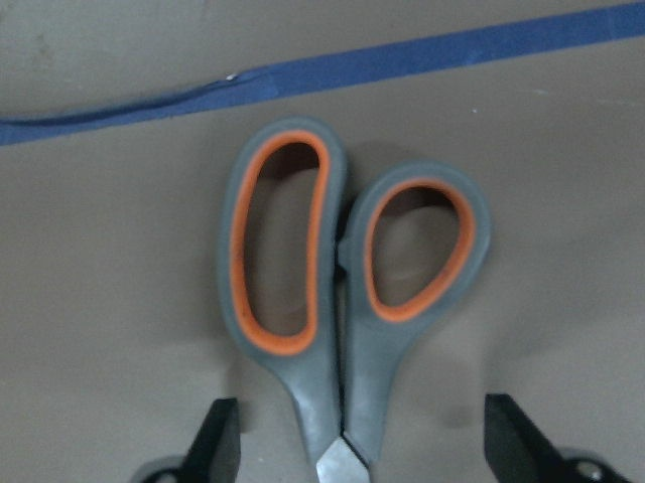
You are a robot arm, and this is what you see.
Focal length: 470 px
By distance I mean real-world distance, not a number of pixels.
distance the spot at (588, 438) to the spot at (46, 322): 177mm.
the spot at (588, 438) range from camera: 152mm.
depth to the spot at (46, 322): 144mm.
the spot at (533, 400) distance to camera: 151mm.
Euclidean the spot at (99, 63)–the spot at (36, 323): 81mm.
